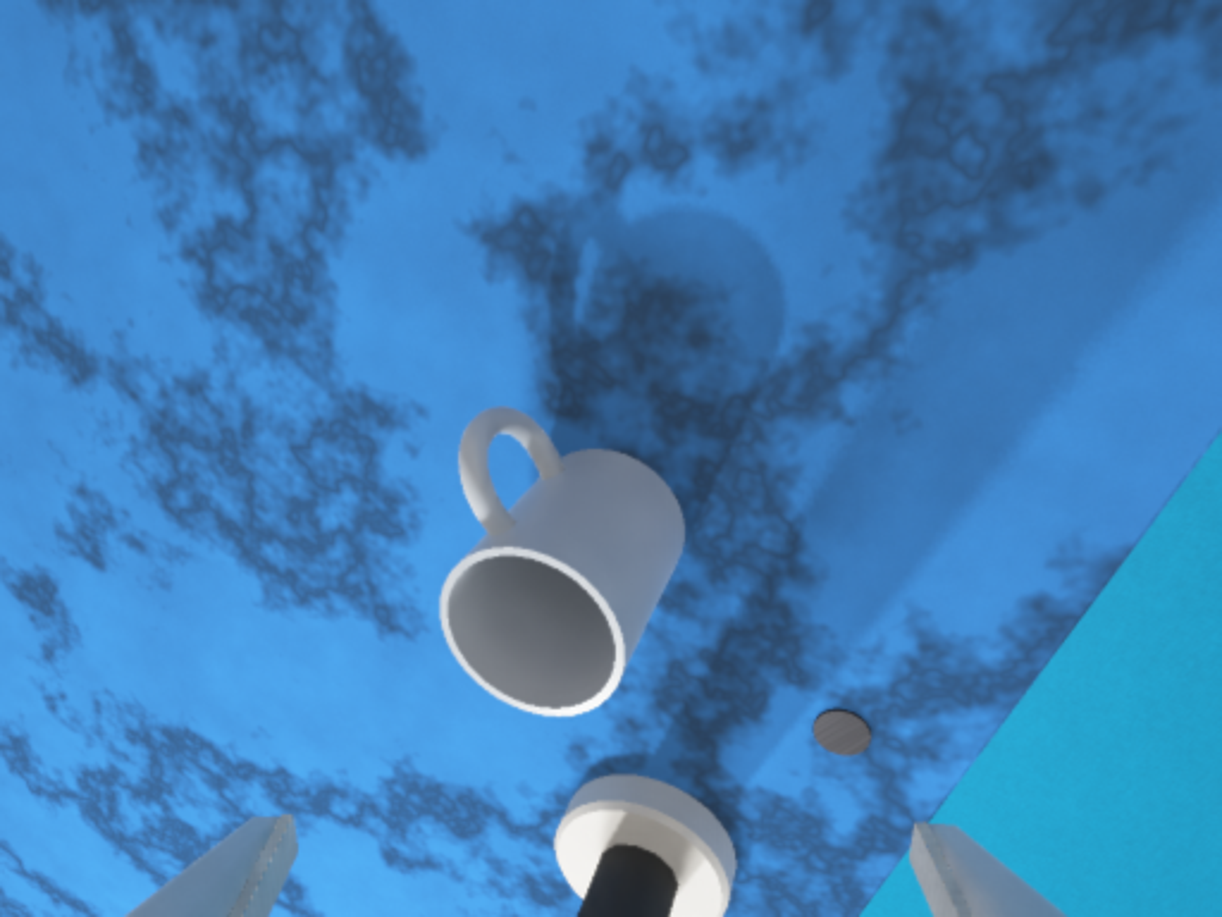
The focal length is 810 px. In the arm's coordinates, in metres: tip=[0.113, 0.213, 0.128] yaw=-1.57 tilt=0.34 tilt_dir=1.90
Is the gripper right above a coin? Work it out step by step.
Coin: at (841, 731)
Where the gripper would land: (798, 363)
Error right in the picture ≈ 0.037 m
Error up in the picture ≈ -0.160 m
Picture right, in the arm's axes = (cos(yaw), sin(yaw)) = (cos(-1.57), sin(-1.57)) = (0.001, -1.000)
Picture up, in the arm's axes = (-sin(yaw), cos(yaw)) = (1.000, 0.001)
Move = error right × picture right + error up × picture up = 0.037 × (0.001, -1.000) + (-0.160) × (1.000, 0.001) = (-0.160, -0.037) m
Goal = tip + move = (0.113, 0.213) + (-0.160, -0.037) = (-0.047, 0.176) m
Distance to move = √((-0.160)² + (-0.037)²) = 0.164 m
Lined up (within 0.02 m)? 0.164 ≥ 0.02, so no
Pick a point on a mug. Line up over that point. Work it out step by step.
Mug: at (531, 602)
Where the gripper would land: (798, 363)
Error right in the picture ≈ -0.091 m
Error up in the picture ≈ -0.103 m
Picture right, in the arm's axes = (cos(yaw), sin(yaw)) = (cos(-1.57), sin(-1.57)) = (0.001, -1.000)
Picture up, in the arm's axes = (-sin(yaw), cos(yaw)) = (1.000, 0.001)
Move = error right × picture right + error up × picture up = -0.091 × (0.001, -1.000) + (-0.103) × (1.000, 0.001) = (-0.103, 0.091) m
Goal = tip + move = (0.113, 0.213) + (-0.103, 0.091) = (0.010, 0.304) m
Distance to move = √((-0.103)² + 0.091²) = 0.137 m
Already lined up (within 0.02 m)? 0.137 ≥ 0.02, so no
